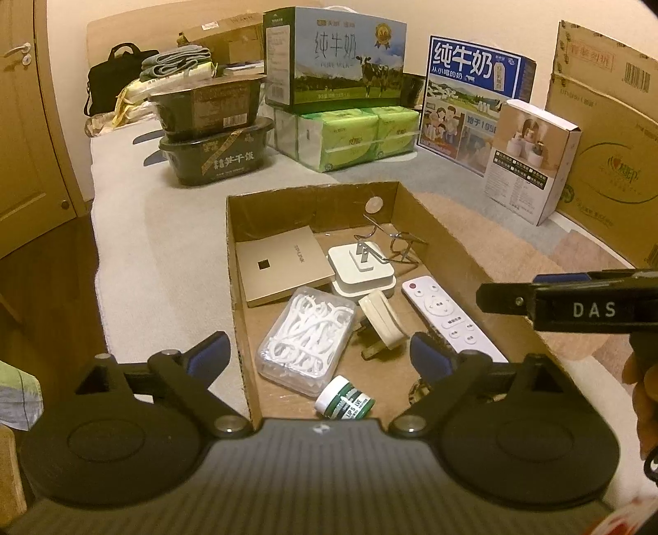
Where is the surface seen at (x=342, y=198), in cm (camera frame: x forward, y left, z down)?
(36.2, -2.5, -7.4)

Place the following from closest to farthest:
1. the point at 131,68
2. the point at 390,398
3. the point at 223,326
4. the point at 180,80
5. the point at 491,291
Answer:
the point at 491,291 → the point at 390,398 → the point at 223,326 → the point at 180,80 → the point at 131,68

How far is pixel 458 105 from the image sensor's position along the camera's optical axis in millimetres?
543

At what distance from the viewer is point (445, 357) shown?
10.4 cm

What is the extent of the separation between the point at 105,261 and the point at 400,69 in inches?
25.69

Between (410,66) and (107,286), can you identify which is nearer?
(107,286)

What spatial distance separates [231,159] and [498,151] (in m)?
0.464

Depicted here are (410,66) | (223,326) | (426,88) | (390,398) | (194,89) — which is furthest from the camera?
(410,66)

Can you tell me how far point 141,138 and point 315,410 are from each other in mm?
841

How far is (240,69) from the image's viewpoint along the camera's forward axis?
1027 mm

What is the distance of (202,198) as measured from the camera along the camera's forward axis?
1.477ft

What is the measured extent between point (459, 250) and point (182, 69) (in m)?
1.069

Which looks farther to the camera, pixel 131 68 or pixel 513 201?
pixel 131 68

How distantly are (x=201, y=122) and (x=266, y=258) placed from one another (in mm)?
275

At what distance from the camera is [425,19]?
3.336 feet

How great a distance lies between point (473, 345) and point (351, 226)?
21.4cm

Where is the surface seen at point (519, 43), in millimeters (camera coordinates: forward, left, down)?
(749, -747, -818)

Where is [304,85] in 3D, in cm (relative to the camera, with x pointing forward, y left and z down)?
(46.8, 3.0, -30.1)

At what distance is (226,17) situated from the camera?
3.656ft

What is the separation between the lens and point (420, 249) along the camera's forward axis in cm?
34.4

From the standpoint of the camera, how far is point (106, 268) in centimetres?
32.9

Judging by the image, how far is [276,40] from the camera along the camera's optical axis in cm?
44.1

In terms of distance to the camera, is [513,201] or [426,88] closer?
[513,201]
